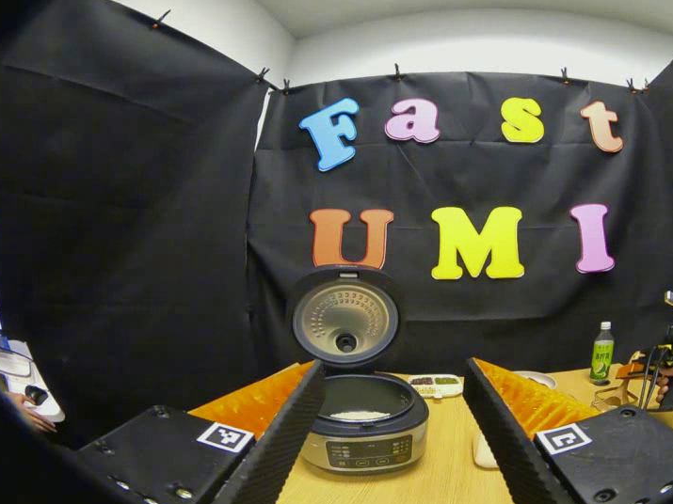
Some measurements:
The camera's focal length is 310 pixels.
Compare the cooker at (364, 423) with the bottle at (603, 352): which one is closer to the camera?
cooker
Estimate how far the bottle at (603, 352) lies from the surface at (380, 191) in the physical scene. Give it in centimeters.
102.8
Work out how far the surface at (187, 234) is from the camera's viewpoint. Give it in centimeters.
98.9
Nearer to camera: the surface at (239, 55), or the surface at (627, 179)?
surface at (627, 179)
